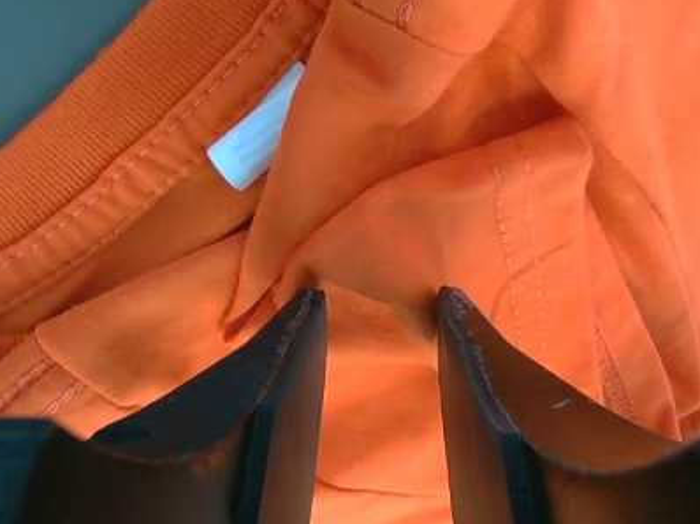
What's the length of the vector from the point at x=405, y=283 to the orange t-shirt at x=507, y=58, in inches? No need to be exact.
I get 2 in.

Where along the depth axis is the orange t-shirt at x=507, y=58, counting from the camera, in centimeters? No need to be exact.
Close to 13 cm.

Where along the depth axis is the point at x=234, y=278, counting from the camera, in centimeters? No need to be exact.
Maybe 15 cm.

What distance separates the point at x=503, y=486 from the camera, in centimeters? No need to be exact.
The depth is 6 cm.

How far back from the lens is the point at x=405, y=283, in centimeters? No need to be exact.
It's 15 cm away.

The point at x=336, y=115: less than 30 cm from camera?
yes

